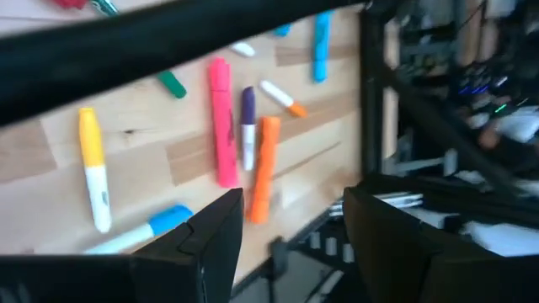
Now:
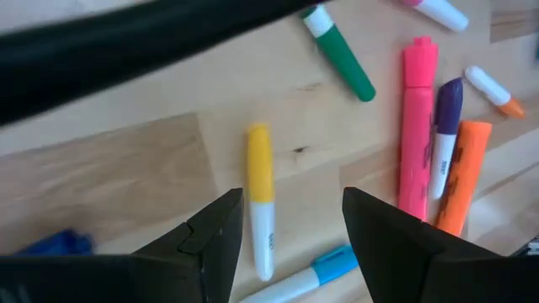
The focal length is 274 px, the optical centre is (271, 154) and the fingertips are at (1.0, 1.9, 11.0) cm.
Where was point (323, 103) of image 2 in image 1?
[147, 99]
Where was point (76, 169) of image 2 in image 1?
out of view
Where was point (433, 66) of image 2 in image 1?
[227, 76]
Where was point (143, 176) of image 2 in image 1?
out of view
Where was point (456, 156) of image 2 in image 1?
[260, 141]
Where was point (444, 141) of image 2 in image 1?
[246, 130]
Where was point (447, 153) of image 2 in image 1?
[249, 138]
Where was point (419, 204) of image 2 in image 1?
[231, 173]
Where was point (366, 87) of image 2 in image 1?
[177, 87]
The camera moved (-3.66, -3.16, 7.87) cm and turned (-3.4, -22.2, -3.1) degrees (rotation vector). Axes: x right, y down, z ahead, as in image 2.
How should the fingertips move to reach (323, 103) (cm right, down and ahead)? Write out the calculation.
In image 1: (147, 99)
Lens distortion: small
Without the rotation = (147, 99) rotated by (3.4, 22.2, 3.1) degrees = (263, 84)
Disparity in x = 263 - 323 = -60 px
Pixels from centre = 263 - 271 = -8 px
Depth = (focal length × move right - pixels from centre × move ahead) / disparity = (274 × (-3.66) - (-8) × 7.87) / (-60) = (-1002.84 - (-62.96)) / (-60) = -939.88 / (-60) = 15.7 cm
Right of the camera = (x - centre x) × depth / focal length = (323 - 271) × 15.7 / 274 = 3.0 cm
Down from the camera = (y - centre y) × depth / focal length = (103 - 154) × 15.7 / 274 = -2.9 cm
From the fingertips = (right, down, depth) - fingertips = (3.0, -2.9, 15.7) - (1.0, 1.9, 11.0) = (2.0, -4.8, 4.7) cm
Is that point where the fingertips would close? no
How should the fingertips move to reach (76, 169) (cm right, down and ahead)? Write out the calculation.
In image 1: out of view, so can't triangulate
Depth ≈ 10.7 cm
Right of the camera = (x - centre x) × depth / focal length = (76 - 271) × 10.7 / 274 = -7.6 cm
Down from the camera = (y - centre y) × depth / focal length = (169 - 154) × 10.7 / 274 = 0.6 cm
From the fingertips = (right, down, depth) - fingertips = (-7.6, 0.6, 10.7) - (1.0, 1.9, 11.0) = (-8.6, -1.3, -0.3) cm
Is that point where the fingertips would close? no
